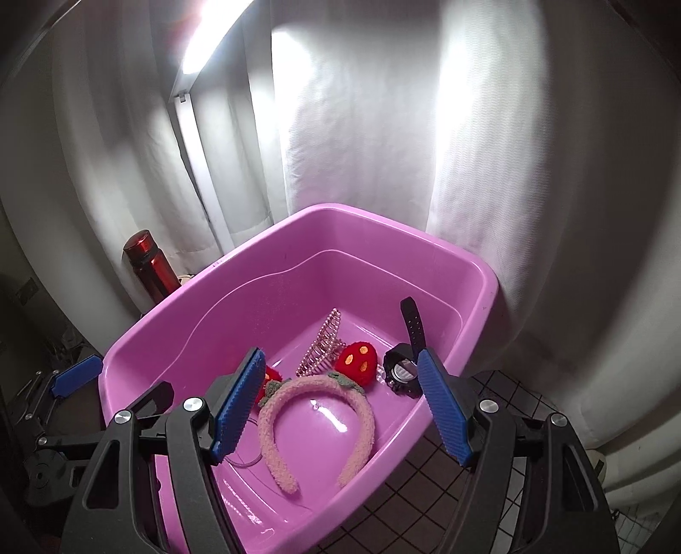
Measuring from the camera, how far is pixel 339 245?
351 mm

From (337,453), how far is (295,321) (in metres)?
0.20

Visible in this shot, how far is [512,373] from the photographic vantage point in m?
0.32

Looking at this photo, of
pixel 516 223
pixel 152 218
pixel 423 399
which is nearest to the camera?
pixel 423 399

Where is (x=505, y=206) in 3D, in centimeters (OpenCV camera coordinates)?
(12.6, -6.5, 16.7)

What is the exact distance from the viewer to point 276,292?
0.34m

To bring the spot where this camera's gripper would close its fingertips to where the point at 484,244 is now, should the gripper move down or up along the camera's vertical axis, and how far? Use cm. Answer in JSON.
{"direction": "up", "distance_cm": 7.9}

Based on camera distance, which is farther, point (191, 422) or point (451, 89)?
point (451, 89)

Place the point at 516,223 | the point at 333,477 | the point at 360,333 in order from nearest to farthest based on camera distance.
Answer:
the point at 516,223 → the point at 333,477 → the point at 360,333

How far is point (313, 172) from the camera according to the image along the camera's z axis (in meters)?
0.30

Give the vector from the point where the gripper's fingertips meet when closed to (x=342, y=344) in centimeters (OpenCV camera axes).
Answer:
(0.0, 3.9, 23.6)

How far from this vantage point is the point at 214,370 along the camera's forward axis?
0.30m

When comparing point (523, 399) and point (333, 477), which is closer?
point (333, 477)

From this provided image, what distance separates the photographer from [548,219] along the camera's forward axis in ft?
0.48

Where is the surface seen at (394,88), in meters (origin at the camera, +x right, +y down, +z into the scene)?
(0.059, -0.227, 0.227)

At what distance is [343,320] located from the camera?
1.390 ft

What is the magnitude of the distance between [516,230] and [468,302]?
3.67 inches

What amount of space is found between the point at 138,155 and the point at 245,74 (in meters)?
0.25

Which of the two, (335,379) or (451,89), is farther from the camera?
(335,379)

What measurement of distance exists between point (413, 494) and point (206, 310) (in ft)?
1.06

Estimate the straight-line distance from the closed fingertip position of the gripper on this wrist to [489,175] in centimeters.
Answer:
17.4

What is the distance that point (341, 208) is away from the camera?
31.8 cm

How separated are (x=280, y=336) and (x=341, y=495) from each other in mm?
283

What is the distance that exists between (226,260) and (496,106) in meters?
0.29

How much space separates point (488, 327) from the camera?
24.7cm

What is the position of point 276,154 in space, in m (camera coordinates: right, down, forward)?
(-0.118, -0.245, 0.417)

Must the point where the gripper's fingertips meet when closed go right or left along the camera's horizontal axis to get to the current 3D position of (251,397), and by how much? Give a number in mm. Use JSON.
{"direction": "left", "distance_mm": 37}
